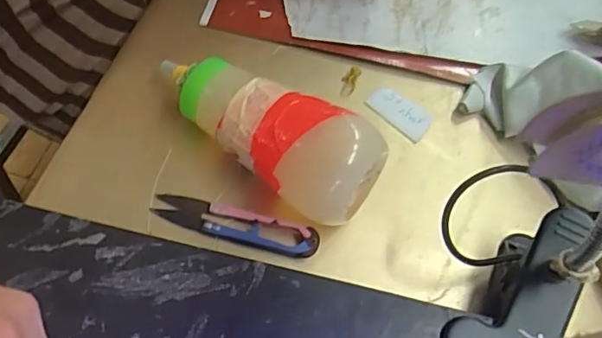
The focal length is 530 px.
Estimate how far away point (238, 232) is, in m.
0.313
